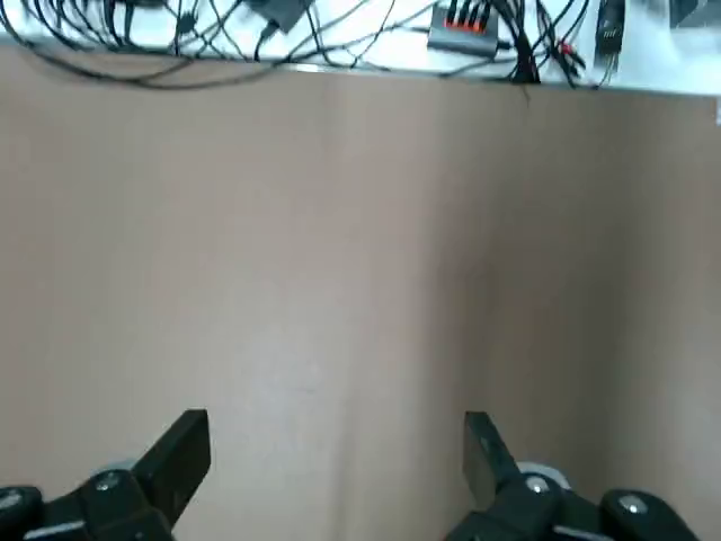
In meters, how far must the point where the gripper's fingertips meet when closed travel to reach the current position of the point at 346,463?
0.492

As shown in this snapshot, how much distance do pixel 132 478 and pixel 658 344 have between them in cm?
68.7

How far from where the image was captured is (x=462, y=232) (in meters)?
0.618

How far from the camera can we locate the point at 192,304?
0.609 m

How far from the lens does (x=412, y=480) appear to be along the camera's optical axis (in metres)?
0.598

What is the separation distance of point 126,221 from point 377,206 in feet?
1.171

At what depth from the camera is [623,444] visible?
1.960 feet

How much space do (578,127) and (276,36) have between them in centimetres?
45.0

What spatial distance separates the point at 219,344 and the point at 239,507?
0.741 ft

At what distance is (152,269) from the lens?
0.612 m

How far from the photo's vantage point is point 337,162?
0.614m

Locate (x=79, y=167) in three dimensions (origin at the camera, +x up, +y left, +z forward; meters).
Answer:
(0.157, 0.407, 0.623)

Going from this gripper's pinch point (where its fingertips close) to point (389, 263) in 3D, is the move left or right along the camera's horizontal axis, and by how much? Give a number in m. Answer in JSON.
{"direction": "right", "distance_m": 0.046}

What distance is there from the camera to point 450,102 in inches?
24.42

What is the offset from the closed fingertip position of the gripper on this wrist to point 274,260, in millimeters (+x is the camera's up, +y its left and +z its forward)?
(73, 114, 451)

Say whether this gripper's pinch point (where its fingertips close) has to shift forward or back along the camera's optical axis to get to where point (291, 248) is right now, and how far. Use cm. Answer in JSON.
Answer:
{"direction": "forward", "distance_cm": 45.3}

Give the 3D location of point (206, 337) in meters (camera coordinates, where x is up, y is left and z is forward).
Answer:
(-0.084, 0.216, 0.606)

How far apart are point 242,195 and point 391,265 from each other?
0.757 feet

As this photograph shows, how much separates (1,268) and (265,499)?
498 mm

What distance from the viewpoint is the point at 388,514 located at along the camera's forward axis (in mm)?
594

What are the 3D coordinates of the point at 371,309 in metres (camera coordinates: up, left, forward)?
(-0.046, -0.012, 0.616)

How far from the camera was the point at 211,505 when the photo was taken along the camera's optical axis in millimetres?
598
